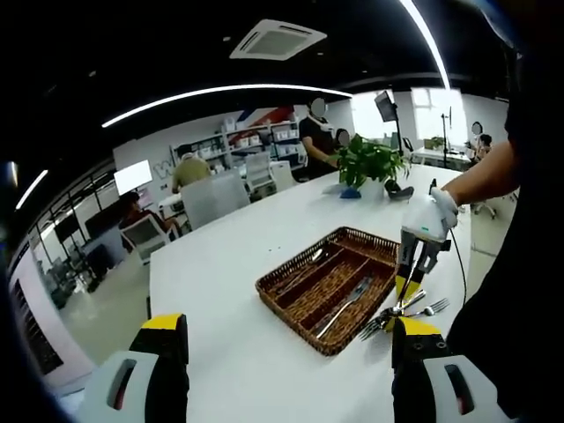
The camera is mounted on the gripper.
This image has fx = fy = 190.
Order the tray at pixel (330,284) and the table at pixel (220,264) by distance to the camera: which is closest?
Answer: tray
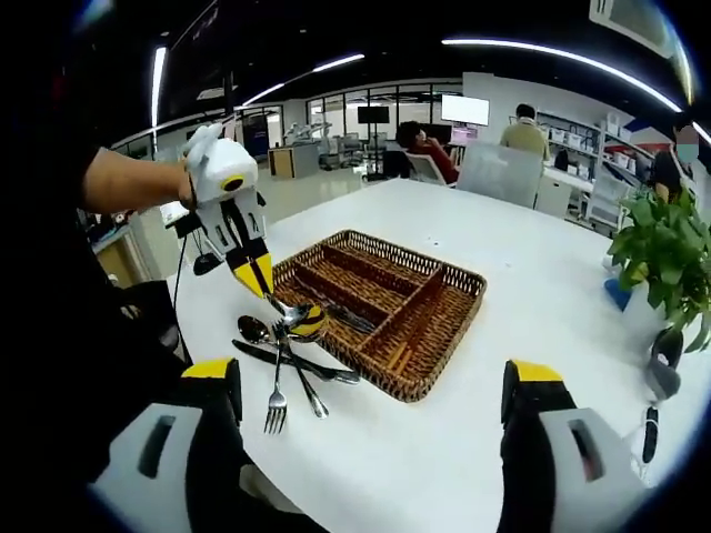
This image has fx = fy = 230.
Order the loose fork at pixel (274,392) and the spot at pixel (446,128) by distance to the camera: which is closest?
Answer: loose fork at pixel (274,392)
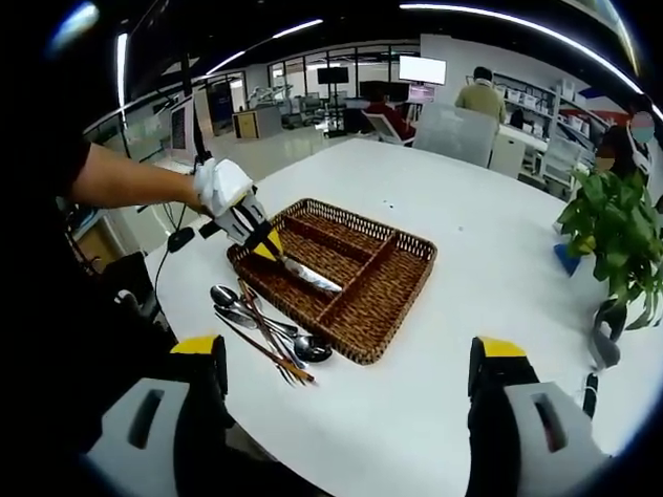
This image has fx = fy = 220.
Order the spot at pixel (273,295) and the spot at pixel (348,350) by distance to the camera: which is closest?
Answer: spot at pixel (348,350)
